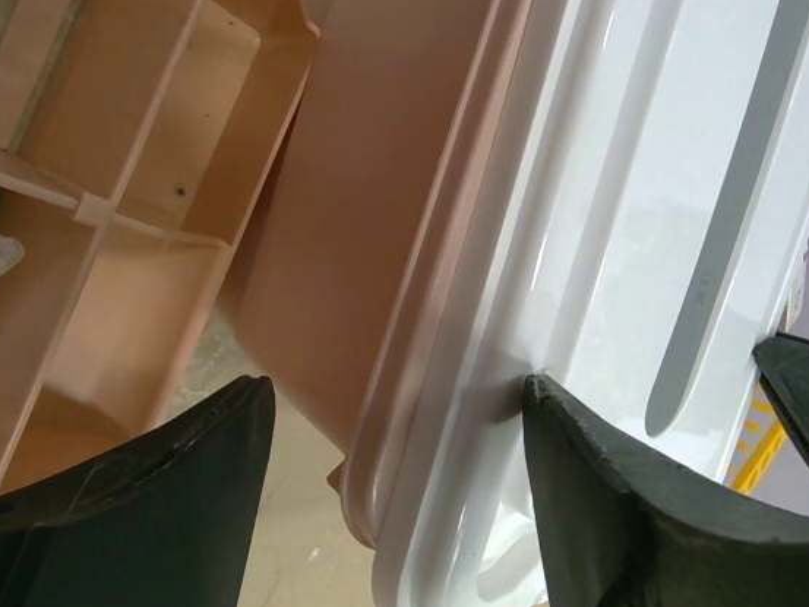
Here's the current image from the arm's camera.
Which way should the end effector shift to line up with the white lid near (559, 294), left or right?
right
